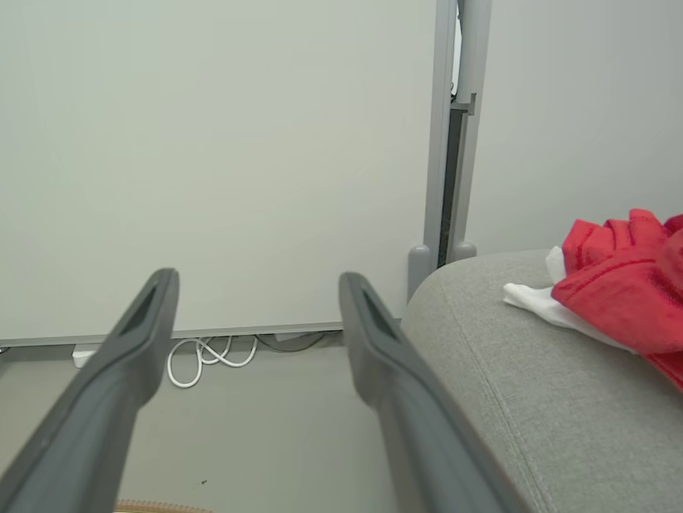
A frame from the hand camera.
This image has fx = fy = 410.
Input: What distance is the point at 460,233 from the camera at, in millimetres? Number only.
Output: 789
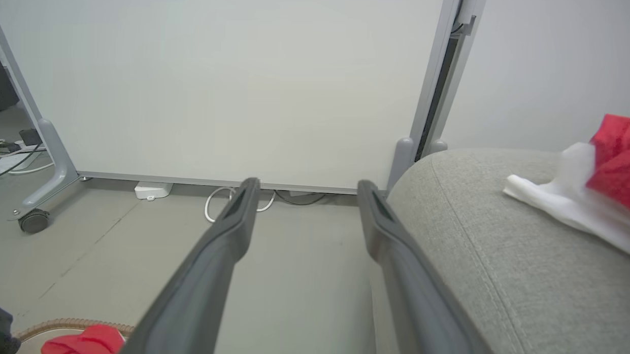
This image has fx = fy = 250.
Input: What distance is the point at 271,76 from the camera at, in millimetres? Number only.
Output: 533
